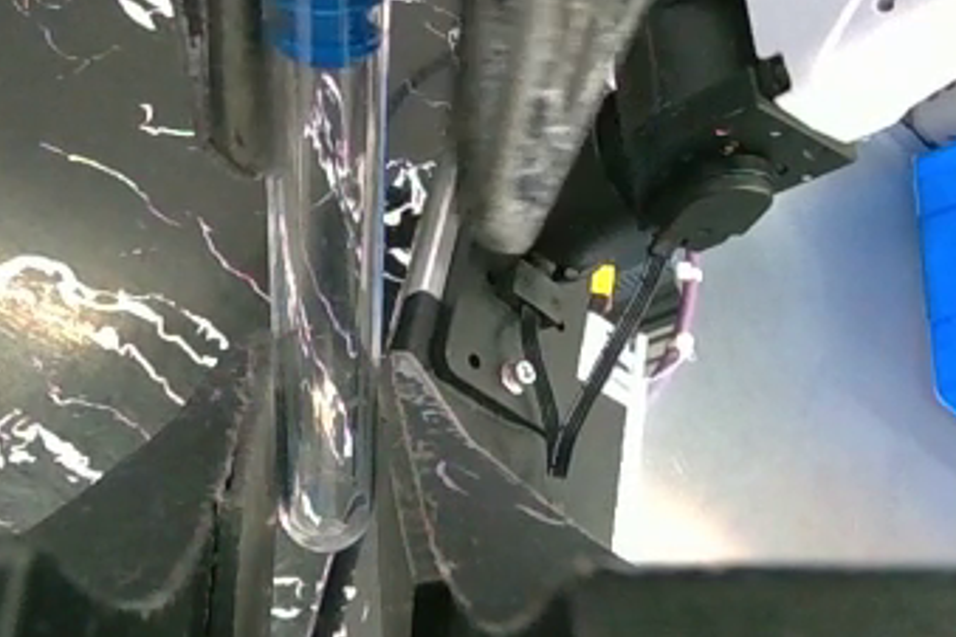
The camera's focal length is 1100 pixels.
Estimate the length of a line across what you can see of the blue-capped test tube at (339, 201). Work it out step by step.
Physical size: about 1.2 cm
Edge pixels: (269, 201), (382, 201)
Size in the image = 382 - 269 = 113 px
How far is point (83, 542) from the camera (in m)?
0.08
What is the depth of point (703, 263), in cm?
56.3
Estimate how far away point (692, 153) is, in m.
0.38
